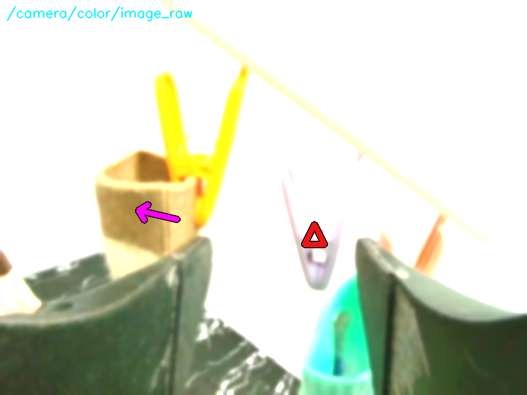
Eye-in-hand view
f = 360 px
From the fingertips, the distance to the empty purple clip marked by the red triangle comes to 1.5 centimetres.
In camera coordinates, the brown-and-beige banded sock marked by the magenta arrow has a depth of 12.3 centimetres.
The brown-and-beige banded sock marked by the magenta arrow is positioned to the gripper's left.
